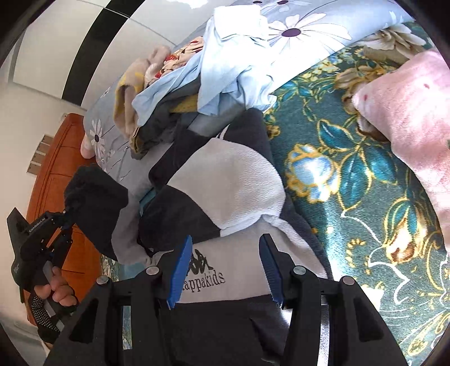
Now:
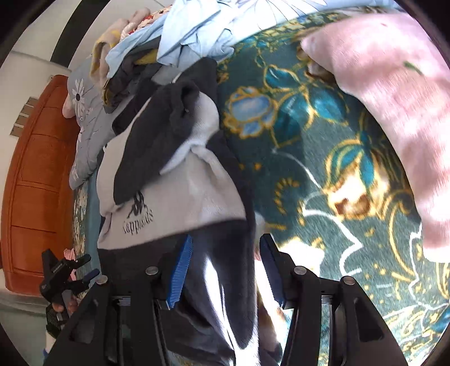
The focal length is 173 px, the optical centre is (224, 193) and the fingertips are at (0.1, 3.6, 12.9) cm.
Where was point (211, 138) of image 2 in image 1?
[282, 207]
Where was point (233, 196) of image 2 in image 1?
[313, 261]
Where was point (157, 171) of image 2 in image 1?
[216, 232]
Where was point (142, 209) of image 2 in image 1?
[205, 269]
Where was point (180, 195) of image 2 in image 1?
[255, 261]
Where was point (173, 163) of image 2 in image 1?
[238, 227]
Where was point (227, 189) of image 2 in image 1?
[307, 256]
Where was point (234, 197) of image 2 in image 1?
[315, 262]
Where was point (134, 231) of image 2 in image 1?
[195, 289]
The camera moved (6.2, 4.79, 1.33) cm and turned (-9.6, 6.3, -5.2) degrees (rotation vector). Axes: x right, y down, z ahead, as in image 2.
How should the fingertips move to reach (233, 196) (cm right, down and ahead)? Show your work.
In image 1: (313, 261)
Lens distortion: too large to triangulate
Estimated depth ≈ 15.9 cm
Right of the camera = (x - centre x) * depth / focal length = (233 - 224) * 15.9 / 173 = 0.8 cm
Down from the camera = (y - centre y) * depth / focal length = (196 - 193) * 15.9 / 173 = 0.3 cm
From the fingertips = (right, down, depth) - fingertips = (0.8, 0.3, 15.9) - (0.1, 3.6, 12.9) = (0.7, -3.3, 3.0) cm
Is that point where the fingertips would close? no
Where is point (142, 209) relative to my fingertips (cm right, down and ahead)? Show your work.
In image 1: (205, 269)
Lens distortion: too large to triangulate
Estimated depth ≈ 25.4 cm
Right of the camera ≈ -13.1 cm
Down from the camera ≈ 2.6 cm
From the fingertips = (right, down, depth) - fingertips = (-13.1, 2.6, 25.4) - (0.1, 3.6, 12.9) = (-13.2, -1.0, 12.5) cm
Is that point where the fingertips would close? no
